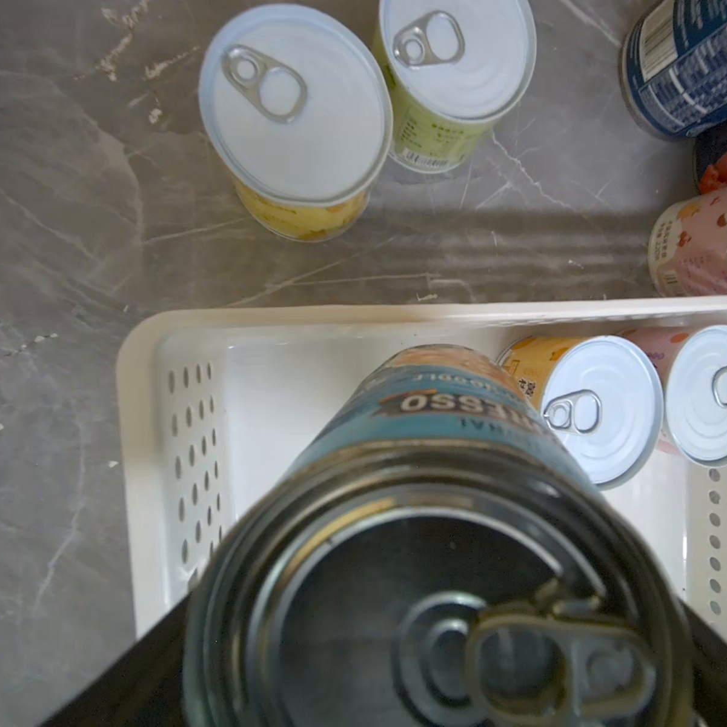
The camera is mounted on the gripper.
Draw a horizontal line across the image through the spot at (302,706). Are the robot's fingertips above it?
Yes.

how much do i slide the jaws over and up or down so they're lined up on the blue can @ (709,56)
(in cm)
Right by 15.9 centimetres; up by 12.4 centimetres.

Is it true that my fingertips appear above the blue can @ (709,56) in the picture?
No.

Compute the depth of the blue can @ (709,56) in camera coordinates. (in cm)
22.6 centimetres.

